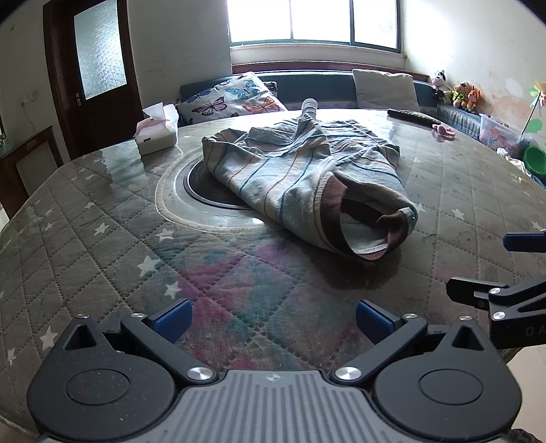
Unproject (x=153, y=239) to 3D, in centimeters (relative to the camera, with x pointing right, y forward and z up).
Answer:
(-12.6, 24.3, 0.1)

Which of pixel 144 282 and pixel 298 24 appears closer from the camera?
pixel 144 282

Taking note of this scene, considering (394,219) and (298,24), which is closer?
(394,219)

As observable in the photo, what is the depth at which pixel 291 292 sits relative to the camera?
0.610 feet

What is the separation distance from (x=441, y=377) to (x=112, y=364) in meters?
0.09

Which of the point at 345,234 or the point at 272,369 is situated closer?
the point at 272,369

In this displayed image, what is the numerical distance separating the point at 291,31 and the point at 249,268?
288.4 centimetres

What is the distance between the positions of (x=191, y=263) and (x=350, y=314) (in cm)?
13.8

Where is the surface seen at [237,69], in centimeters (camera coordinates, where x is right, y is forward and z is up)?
(-32.4, 182.4, 148.1)

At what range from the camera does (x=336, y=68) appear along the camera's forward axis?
1.96 m

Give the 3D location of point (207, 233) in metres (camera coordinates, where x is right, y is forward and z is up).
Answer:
(-0.066, 0.246, 0.006)

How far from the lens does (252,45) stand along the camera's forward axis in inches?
76.61

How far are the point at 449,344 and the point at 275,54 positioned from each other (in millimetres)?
2725

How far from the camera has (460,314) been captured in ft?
0.50

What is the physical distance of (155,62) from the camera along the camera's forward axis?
1.46m

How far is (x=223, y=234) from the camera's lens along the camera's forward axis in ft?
0.79

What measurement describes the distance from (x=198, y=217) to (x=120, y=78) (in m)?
2.37

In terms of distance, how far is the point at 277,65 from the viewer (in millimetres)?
1869

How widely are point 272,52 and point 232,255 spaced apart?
259.7 centimetres

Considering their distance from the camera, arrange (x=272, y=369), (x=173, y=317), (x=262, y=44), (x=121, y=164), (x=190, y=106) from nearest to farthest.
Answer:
(x=173, y=317)
(x=272, y=369)
(x=121, y=164)
(x=190, y=106)
(x=262, y=44)

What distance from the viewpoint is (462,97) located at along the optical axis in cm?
155.4

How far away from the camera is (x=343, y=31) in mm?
2049

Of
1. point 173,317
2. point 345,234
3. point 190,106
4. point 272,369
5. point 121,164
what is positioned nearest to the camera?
point 173,317
